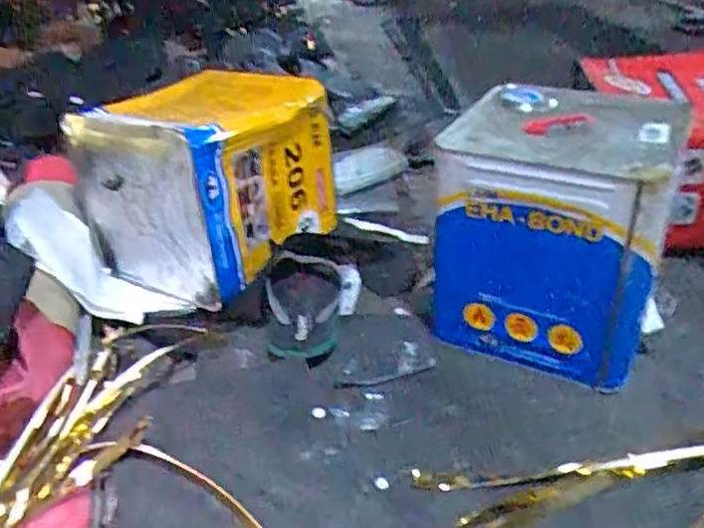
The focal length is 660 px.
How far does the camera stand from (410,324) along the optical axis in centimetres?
82.4

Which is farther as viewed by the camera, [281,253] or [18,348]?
[281,253]

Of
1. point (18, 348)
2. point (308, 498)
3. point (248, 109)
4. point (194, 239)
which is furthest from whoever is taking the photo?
point (248, 109)

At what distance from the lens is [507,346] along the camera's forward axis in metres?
0.752

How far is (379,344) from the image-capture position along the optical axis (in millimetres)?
798

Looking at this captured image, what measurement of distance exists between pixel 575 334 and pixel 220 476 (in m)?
0.400

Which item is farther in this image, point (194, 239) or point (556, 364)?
point (194, 239)

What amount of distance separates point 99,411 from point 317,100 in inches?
18.62

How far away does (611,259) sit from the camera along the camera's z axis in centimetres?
64.9

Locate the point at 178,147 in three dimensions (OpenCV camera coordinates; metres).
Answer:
(-0.196, -0.131, 0.744)

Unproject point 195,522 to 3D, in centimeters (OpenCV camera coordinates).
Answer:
(-14.3, 23.6, 60.1)

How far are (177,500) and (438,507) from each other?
0.801ft

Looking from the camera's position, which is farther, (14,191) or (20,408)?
(14,191)

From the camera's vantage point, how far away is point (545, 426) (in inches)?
29.08

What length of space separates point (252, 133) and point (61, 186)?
30.4cm

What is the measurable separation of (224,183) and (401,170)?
473 mm

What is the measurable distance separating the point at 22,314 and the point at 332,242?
38.8 cm

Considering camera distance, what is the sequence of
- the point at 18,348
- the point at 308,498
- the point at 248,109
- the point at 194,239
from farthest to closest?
the point at 248,109 → the point at 194,239 → the point at 18,348 → the point at 308,498

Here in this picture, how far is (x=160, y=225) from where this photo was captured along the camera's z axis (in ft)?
2.795

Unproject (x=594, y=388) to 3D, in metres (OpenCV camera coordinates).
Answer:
(0.266, 0.136, 0.717)

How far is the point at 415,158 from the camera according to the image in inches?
46.80

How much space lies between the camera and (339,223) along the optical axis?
3.368ft

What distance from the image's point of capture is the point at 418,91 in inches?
49.39
